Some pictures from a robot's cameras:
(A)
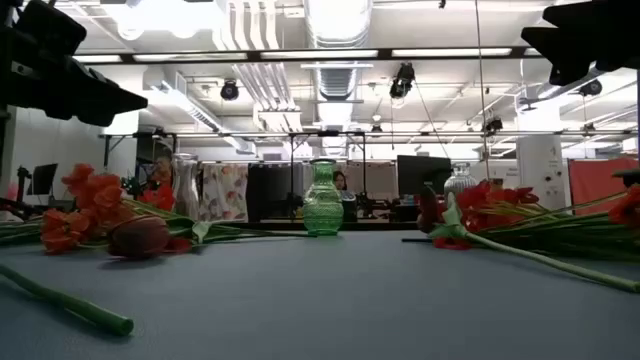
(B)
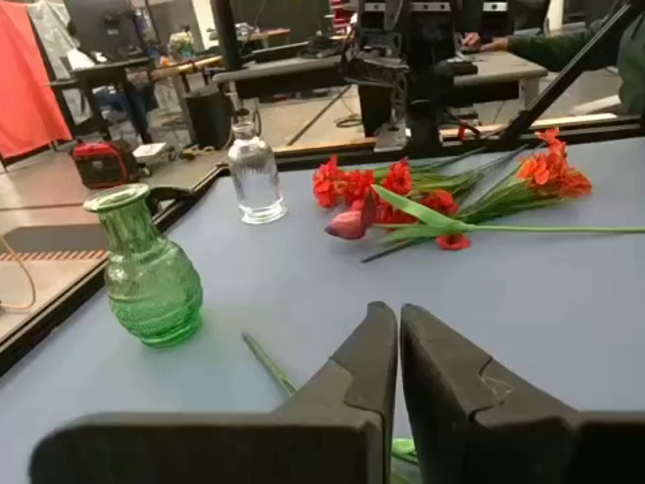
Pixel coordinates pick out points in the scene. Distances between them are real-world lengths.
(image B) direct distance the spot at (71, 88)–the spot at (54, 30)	0.480 metres
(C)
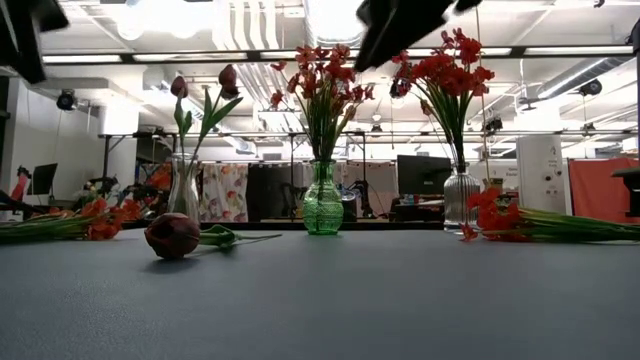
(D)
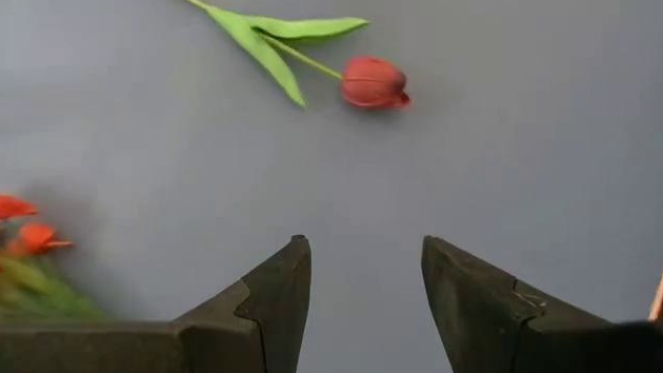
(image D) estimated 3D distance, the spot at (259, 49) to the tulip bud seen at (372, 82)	0.089 metres
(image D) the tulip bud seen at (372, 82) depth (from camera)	0.218 metres
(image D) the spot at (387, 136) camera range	0.245 metres
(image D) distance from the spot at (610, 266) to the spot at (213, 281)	0.280 metres
